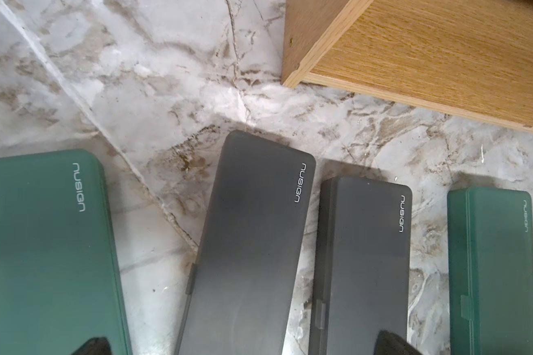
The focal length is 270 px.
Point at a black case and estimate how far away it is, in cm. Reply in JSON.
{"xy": [363, 239], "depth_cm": 20.5}
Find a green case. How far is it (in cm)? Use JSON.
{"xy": [32, 202], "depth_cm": 15.4}
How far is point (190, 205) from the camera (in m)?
0.201
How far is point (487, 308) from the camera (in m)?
0.228
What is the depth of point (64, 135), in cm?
18.4
